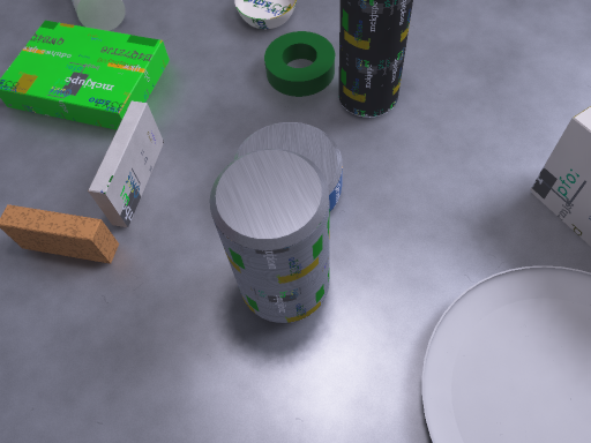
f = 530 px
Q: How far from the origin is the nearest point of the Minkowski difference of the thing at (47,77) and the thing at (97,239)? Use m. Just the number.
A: 0.108
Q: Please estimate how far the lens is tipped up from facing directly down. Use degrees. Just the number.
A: 30
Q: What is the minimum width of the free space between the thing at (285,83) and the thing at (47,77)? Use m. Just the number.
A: 0.097
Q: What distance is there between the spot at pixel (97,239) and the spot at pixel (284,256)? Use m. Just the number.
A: 0.169
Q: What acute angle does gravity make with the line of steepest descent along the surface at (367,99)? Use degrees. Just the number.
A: 0
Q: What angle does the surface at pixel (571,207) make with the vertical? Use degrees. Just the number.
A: 0
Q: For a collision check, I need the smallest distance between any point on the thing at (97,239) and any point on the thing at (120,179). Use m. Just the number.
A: 0.015
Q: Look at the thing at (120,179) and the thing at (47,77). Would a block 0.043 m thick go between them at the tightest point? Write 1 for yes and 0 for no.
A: 0
